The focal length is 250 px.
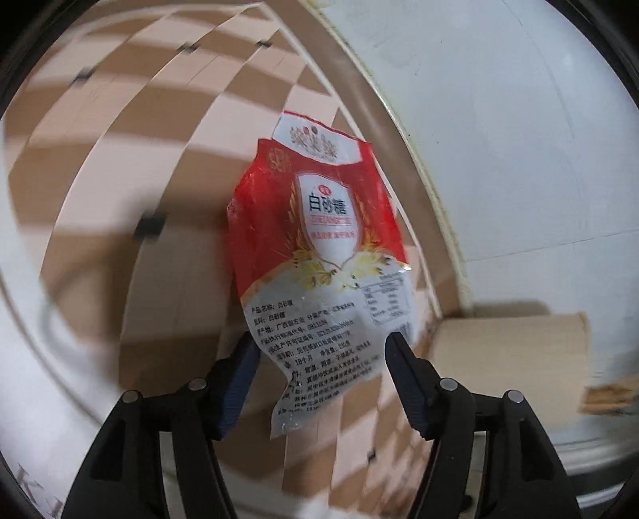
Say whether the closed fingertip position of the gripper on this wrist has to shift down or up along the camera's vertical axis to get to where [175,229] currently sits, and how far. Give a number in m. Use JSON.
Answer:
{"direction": "up", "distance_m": 0.055}

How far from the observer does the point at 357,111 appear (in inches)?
9.29

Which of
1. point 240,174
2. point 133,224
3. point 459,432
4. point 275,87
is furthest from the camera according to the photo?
point 275,87

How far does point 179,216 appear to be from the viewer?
0.103m

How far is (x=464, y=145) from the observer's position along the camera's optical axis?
0.778 ft

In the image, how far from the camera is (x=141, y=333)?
8.4 centimetres

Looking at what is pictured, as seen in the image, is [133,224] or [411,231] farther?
[411,231]

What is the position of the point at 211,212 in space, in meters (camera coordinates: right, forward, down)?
(-0.057, 0.115, -0.031)

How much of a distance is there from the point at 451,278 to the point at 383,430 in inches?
9.51

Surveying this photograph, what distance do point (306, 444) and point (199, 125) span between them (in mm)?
212

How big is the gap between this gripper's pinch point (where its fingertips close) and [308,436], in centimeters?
7.6

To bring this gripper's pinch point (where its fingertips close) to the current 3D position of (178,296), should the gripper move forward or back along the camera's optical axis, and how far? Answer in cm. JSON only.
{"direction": "back", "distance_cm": 3.2}

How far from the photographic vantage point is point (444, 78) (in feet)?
0.634

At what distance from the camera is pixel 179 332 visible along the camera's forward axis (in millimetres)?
97

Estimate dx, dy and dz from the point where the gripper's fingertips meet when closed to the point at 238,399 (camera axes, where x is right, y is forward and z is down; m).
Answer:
(-0.031, -0.050, 0.014)

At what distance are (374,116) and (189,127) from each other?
22.5 cm

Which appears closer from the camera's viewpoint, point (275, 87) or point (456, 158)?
point (275, 87)

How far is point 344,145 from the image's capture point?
188 millimetres

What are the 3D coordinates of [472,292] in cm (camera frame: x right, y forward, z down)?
(25.7, 36.0, 3.6)

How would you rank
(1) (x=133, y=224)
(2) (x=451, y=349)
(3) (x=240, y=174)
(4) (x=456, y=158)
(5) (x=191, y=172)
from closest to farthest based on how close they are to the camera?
(1) (x=133, y=224), (5) (x=191, y=172), (3) (x=240, y=174), (4) (x=456, y=158), (2) (x=451, y=349)

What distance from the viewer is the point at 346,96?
0.226 m

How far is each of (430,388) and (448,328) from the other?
283 millimetres

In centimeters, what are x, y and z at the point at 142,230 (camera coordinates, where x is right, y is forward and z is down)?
(-8.2, 8.9, -1.9)

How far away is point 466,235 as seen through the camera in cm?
31.2

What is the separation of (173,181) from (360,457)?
0.806 feet

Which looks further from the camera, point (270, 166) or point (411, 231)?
point (411, 231)

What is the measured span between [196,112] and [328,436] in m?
0.232
